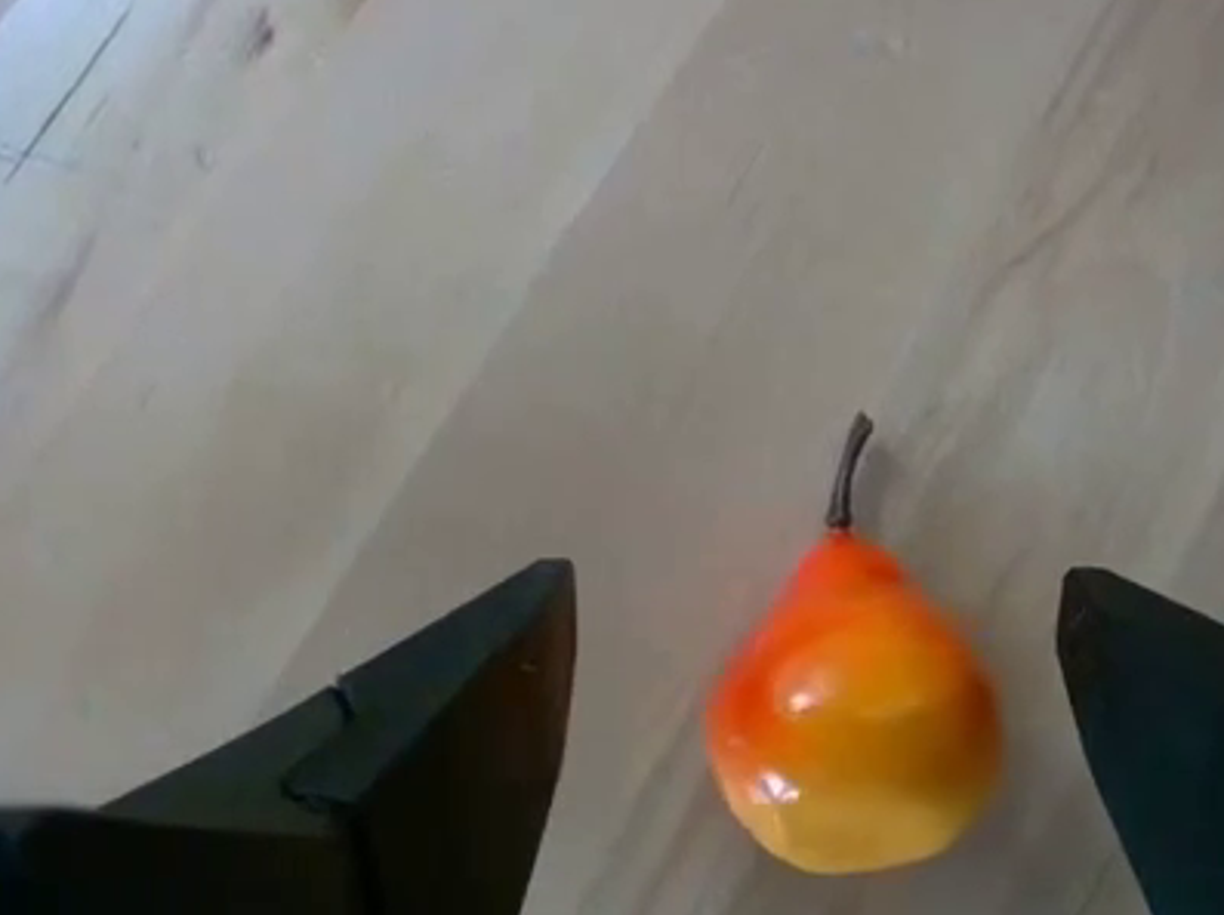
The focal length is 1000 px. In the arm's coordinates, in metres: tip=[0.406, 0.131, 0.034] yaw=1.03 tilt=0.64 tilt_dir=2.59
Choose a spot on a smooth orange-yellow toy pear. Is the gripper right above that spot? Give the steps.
Smooth orange-yellow toy pear: at (858, 710)
Going straight down, the gripper lands at: (823, 628)
Offset right in the image ≈ 0.003 m
Offset up in the image ≈ -0.009 m
Image right, in the arm's axes = (cos(yaw), sin(yaw)) = (cos(1.03), sin(1.03)) = (0.515, 0.857)
Image up, in the arm's axes = (-sin(yaw), cos(yaw)) = (-0.857, 0.515)
Move = offset right × image right + offset up × image up = 0.003 × (0.515, 0.857) + (-0.009) × (-0.857, 0.515) = (0.009, -0.002) m
Goal = tip + move = (0.406, 0.131) + (0.009, -0.002) = (0.415, 0.129) m
Length of the move = √(0.009² + (-0.002)²) = 0.009 m
Lined up (within 0.02 m)? 0.009 < 0.02, so yes
